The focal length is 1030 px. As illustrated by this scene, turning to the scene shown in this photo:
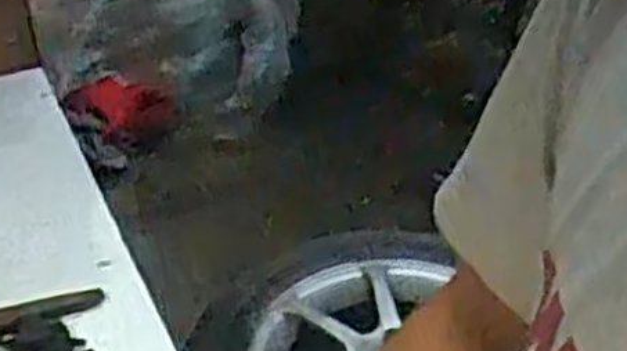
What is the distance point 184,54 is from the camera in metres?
2.015

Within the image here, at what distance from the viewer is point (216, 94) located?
2.036 m

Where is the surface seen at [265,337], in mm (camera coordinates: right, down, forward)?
(-61, 205, 1292)

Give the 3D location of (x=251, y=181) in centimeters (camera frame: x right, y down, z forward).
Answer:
(-13.1, 1.3, 217.3)

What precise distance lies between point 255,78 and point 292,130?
0.160 meters

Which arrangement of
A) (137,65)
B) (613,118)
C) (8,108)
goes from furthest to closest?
(137,65) → (8,108) → (613,118)

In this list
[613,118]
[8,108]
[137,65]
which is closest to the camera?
[613,118]

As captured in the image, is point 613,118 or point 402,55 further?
point 402,55

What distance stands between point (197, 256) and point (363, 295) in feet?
2.897

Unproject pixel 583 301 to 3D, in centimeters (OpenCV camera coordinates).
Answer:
(6.9, 3.3, 26.5)

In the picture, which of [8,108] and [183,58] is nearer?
[8,108]

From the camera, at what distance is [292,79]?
6.853 feet

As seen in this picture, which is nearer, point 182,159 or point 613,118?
point 613,118

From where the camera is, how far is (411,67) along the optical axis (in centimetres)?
211.1

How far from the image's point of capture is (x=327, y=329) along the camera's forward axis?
131.6 centimetres

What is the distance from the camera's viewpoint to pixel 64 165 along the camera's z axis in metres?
1.119

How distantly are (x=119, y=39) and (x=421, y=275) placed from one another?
87.6 centimetres

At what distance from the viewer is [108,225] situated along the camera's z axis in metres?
1.037

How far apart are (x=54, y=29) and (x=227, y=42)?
0.330 metres

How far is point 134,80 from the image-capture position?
2012 millimetres

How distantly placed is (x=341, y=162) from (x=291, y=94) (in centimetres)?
21.1

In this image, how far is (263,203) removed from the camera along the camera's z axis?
2211 mm

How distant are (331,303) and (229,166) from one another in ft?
2.716
